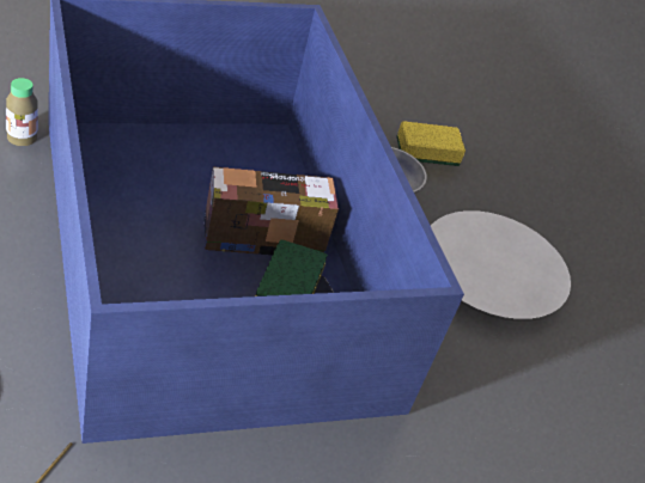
The box at (267, 211) and the sponge at (292, 270) are 0.1m apart.
The depth of the surface at (328, 89) is 1.4m.
Of the bottle at (22, 114) and the surface at (163, 433), the one with the larger depth is the bottle at (22, 114).
The picture puts the sponge at (292, 270) at a depth of 1.3m.
The estimated depth of the box at (267, 211) from the camera is 1.3m.
